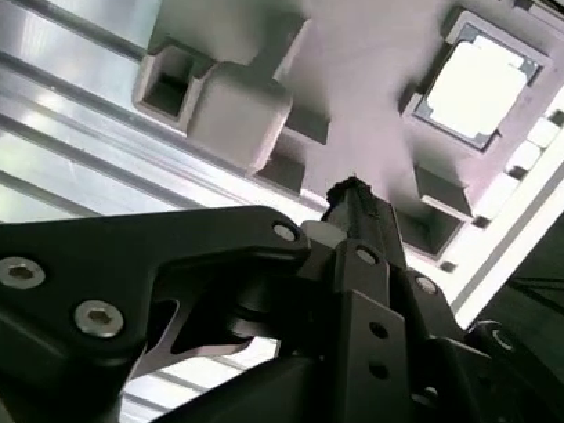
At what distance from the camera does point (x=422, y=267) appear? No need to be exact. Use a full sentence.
The distance between the lens and point (x=422, y=267) is 37cm.

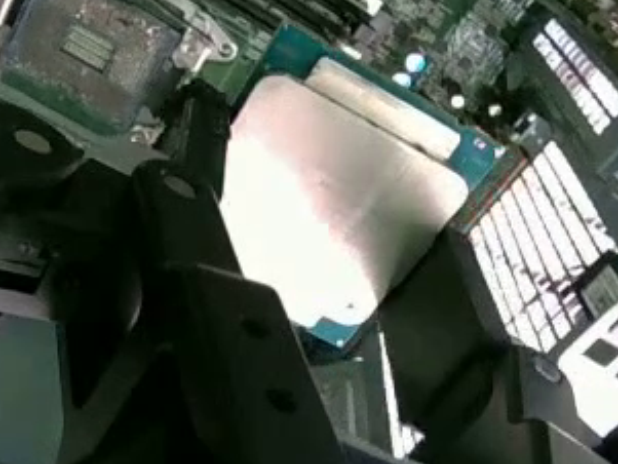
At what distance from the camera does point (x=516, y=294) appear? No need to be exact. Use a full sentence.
The distance between the lens and point (x=516, y=294) is 28cm.

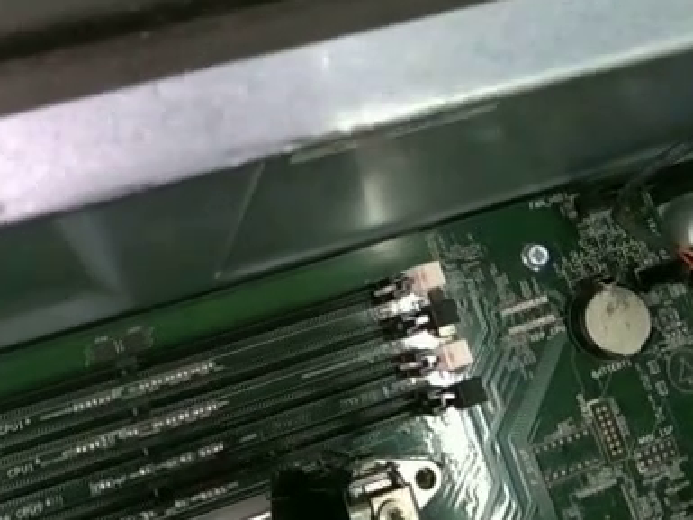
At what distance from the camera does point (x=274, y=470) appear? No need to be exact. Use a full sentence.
The distance between the lens and point (x=274, y=470) is 19cm.

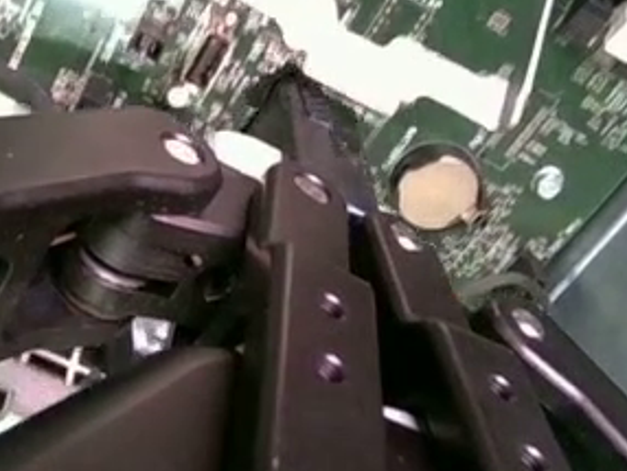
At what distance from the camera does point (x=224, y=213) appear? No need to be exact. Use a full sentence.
The distance between the lens and point (x=224, y=213) is 12cm.

